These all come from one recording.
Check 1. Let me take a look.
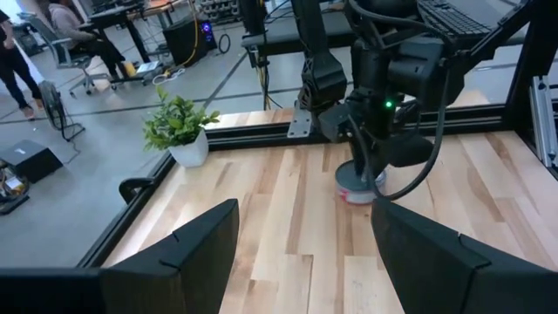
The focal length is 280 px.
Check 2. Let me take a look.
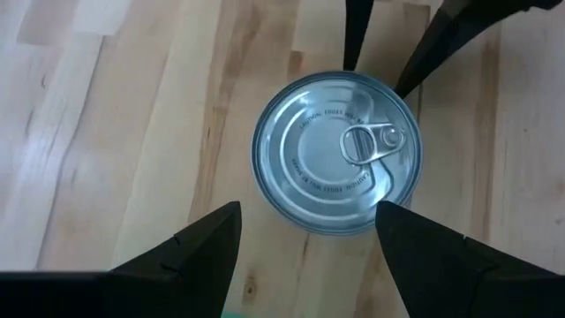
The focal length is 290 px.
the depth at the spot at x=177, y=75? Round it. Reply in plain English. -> Estimated at 0.2 meters.
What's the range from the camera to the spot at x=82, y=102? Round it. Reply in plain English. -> I'd estimate 0.2 meters.
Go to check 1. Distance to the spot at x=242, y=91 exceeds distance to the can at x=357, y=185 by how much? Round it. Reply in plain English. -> Estimated 2.8 meters.
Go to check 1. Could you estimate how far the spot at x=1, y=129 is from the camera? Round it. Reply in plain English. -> I'd say 3.8 meters.
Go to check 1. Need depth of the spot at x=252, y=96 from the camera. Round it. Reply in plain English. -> Somewhere near 3.1 meters.
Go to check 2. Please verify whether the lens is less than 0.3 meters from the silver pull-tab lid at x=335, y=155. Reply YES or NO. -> YES
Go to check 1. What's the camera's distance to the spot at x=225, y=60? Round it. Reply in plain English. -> Estimated at 4.4 meters.
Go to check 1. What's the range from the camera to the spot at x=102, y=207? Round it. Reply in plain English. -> 2.1 meters.
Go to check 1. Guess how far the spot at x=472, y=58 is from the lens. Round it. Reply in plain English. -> Somewhere near 0.5 meters.
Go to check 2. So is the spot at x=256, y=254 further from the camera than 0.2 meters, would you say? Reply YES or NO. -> NO
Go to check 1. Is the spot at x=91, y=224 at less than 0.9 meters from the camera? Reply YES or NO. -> NO
